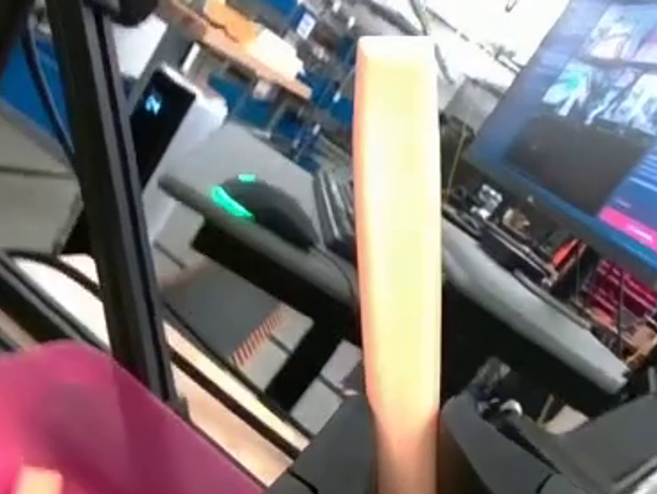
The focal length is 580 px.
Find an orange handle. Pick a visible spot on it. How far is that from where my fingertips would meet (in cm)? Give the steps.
Where the fingertips would meet: pixel (399, 425), depth: about 10.9 cm
Orange handle: pixel (395, 270), depth: about 9.8 cm
Ahead = object depth - fingertip depth = 9.8 - 10.9 = -1.1 cm
Right of the fingertips: about -0.2 cm
Down from the fingertips: about -2.8 cm
Straight-line distance = sqrt(ahead^2 + right^2 + down^2) = sqrt((-1.1)^2 + (-0.2)^2 + (-2.8)^2) = 3.0 cm
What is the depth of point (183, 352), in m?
0.45
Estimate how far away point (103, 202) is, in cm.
30.8
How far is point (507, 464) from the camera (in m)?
0.08
